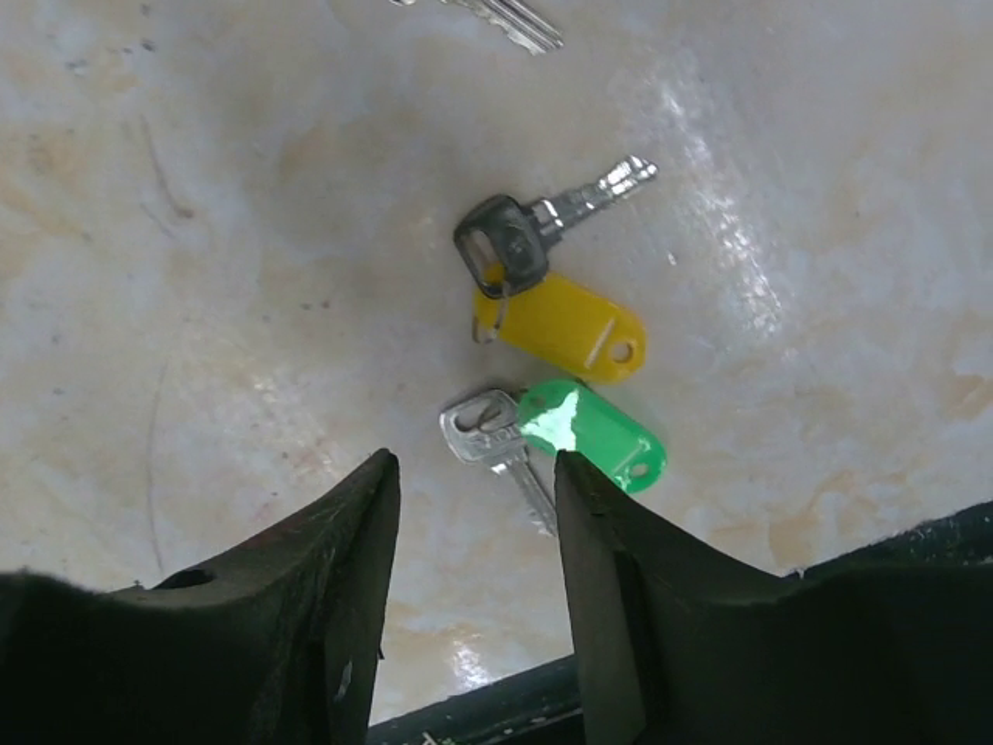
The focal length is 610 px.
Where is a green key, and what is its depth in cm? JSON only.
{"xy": [560, 415], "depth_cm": 16.5}
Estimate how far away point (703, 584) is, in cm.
6.9
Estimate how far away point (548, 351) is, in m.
0.164
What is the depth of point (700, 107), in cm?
14.5
